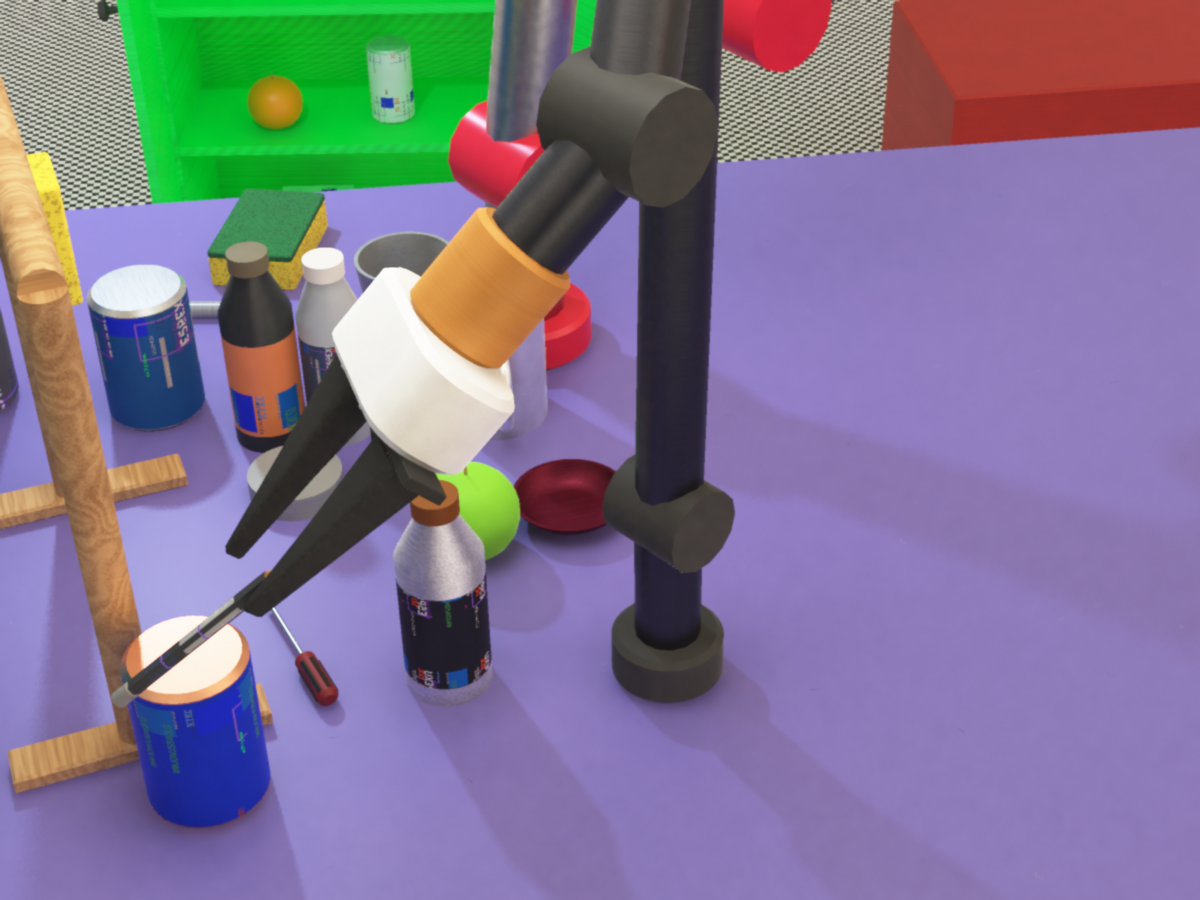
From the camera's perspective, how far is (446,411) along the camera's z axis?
32.92 inches

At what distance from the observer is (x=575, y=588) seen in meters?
1.299

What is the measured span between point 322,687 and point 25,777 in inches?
7.38

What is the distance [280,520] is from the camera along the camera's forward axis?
136.4 cm

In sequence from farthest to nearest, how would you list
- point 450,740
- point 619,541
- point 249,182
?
point 249,182 > point 619,541 > point 450,740

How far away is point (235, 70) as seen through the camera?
120.08 inches

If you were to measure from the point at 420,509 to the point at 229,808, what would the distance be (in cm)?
21.0

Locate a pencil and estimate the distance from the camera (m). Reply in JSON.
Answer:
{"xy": [186, 645], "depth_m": 0.928}

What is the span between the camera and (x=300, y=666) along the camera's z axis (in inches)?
48.14

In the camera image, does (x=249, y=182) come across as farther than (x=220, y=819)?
Yes

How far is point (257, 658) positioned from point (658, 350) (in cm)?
37.1

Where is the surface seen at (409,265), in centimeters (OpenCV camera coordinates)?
(-15.6, -15.1, 154.4)

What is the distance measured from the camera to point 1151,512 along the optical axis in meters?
1.357

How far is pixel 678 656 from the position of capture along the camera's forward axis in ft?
3.905

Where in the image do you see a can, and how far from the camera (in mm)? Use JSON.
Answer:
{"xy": [146, 347], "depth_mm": 1407}

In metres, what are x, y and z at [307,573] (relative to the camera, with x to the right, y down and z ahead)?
(-0.137, 0.058, 0.885)

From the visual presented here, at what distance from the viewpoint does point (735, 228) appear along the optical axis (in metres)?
1.696

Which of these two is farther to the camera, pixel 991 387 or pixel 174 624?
pixel 991 387

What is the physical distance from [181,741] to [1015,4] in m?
2.442
